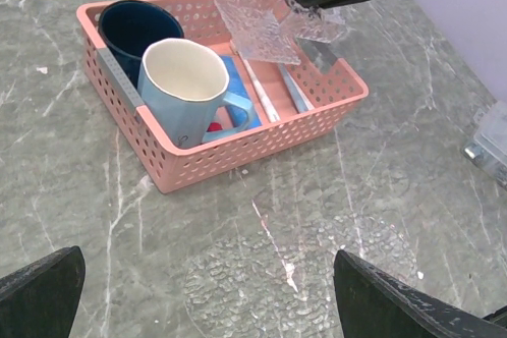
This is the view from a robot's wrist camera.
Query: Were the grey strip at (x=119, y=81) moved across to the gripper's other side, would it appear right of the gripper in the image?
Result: yes
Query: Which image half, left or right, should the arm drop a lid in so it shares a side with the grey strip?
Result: left
